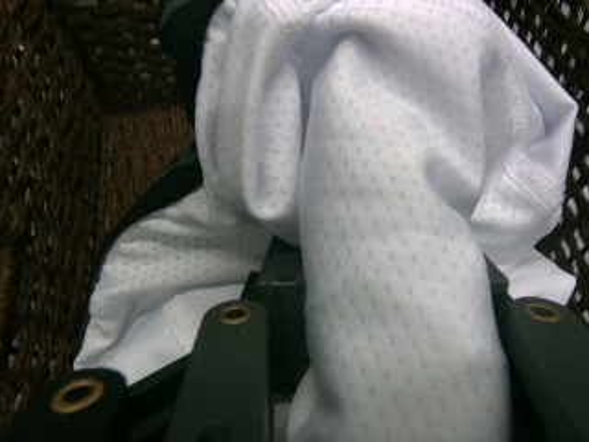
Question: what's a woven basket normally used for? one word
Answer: Storage

Question: Any idea how far the spot at pixel (48,135) is from the white fabric located at (383,229)?
Answer: 20.1 cm

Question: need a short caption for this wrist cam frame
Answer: A dark gripper over crumpled white mesh fabric in a brown woven basket.

Question: Report the depth value at the spot at pixel (245,201).
Answer: 8.7 cm

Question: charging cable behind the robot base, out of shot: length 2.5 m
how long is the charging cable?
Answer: 2.5 m

Question: Which has more distance from the camera: the spot at pixel (420,334) or the spot at pixel (41,159)?
Answer: the spot at pixel (41,159)

Question: Give me the range from the camera to the white fabric located at (383,229).
Answer: 7.0 cm

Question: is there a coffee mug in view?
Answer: No, there's no mug in view.

